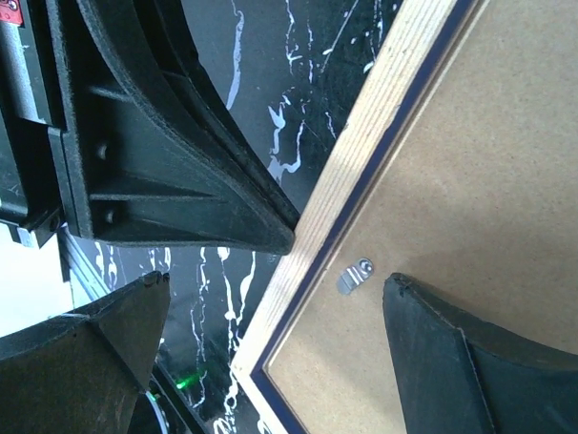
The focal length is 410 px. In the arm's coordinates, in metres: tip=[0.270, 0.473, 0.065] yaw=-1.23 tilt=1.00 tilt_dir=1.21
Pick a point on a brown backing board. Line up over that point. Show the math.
Brown backing board: at (530, 207)
Going straight down, the gripper lands at: (340, 258)
Error right in the image ≈ 0.069 m
Error up in the image ≈ 0.035 m
Image right, in the arm's axes = (cos(yaw), sin(yaw)) = (cos(-1.23), sin(-1.23)) = (0.334, -0.942)
Image up, in the arm's axes = (-sin(yaw), cos(yaw)) = (0.942, 0.334)
Move = error right × image right + error up × image up = 0.069 × (0.334, -0.942) + 0.035 × (0.942, 0.334) = (0.056, -0.053) m
Goal = tip + move = (0.270, 0.473) + (0.056, -0.053) = (0.326, 0.420) m
Distance to move = √(0.056² + (-0.053)²) = 0.077 m
Lined up before moving (within 0.02 m)? 0.077 ≥ 0.02, so no
